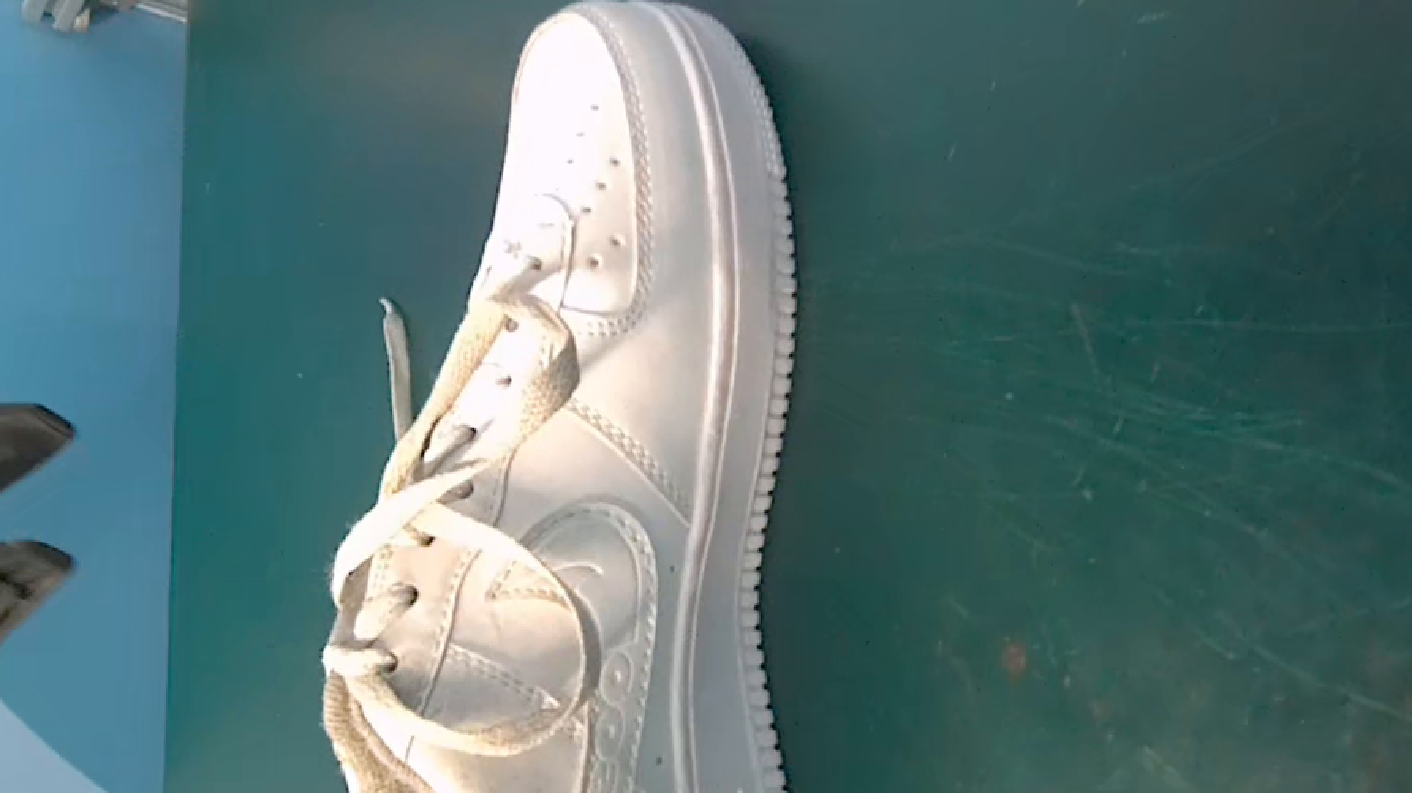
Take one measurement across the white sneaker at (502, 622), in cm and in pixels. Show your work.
Real span ≈ 10.2 cm
Edge pixels: (337, 623), (756, 622)
Span in the image = √((756 - 337)² + (623 - 622)²) = 419 px
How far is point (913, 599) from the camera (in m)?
0.244
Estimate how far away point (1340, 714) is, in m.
0.176
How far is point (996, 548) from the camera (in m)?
0.227
